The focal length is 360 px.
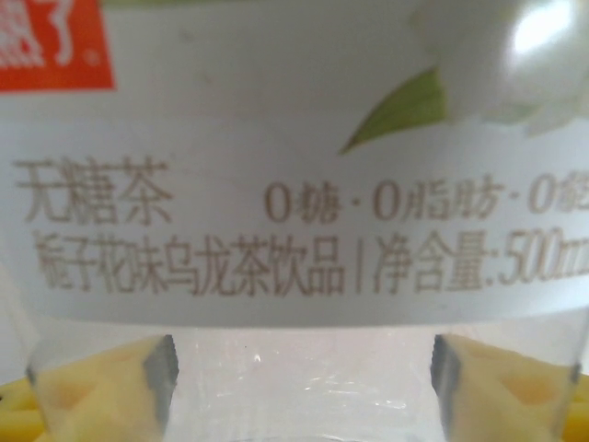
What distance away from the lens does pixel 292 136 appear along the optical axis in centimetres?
5.0

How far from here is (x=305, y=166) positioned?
0.051 m
